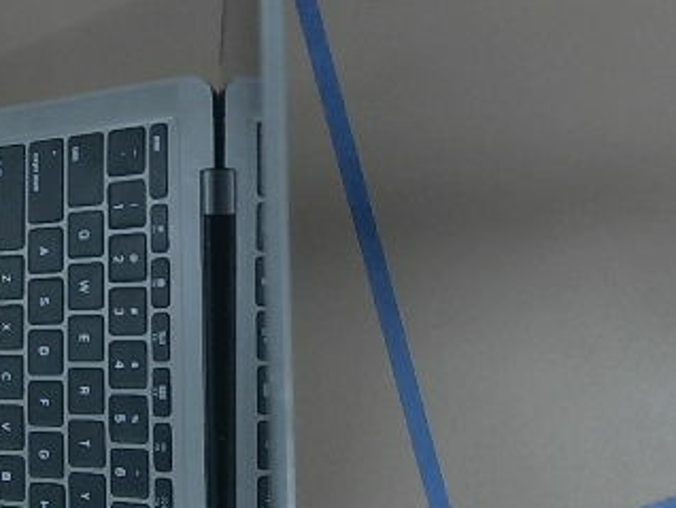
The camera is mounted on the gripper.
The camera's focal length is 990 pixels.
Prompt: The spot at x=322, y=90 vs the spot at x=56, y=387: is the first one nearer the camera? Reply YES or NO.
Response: NO

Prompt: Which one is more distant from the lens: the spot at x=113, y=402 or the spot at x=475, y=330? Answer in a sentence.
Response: Of the pair the spot at x=113, y=402 and the spot at x=475, y=330, the one farther out is the spot at x=475, y=330.

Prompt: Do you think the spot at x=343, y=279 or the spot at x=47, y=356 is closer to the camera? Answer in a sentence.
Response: Between the spot at x=343, y=279 and the spot at x=47, y=356, the one that comes first in depth is the spot at x=47, y=356.

